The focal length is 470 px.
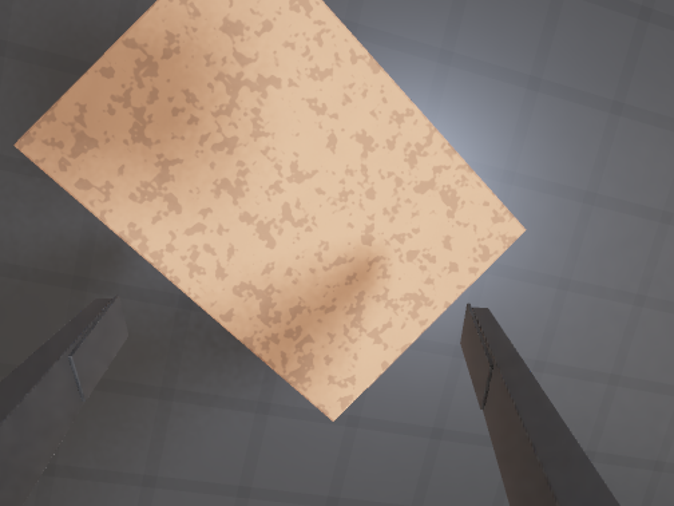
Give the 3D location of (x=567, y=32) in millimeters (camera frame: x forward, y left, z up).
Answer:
(153, -78, 75)

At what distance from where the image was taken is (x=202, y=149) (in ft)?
0.424

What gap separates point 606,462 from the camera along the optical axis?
7.46 inches

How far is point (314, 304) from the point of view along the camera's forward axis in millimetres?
141

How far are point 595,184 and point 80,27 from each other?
176 mm

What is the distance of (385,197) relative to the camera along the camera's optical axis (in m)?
0.137

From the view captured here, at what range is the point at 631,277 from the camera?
0.572 feet

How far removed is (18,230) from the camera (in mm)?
148

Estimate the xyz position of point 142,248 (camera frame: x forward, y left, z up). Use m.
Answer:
(0.133, 0.054, 0.002)

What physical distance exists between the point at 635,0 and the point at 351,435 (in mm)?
182

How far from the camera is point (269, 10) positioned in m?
0.124

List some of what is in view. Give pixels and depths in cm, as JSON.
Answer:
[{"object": "box", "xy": [274, 172], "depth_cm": 13.2}]

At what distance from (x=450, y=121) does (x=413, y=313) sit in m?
0.065

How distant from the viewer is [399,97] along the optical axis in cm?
13.2
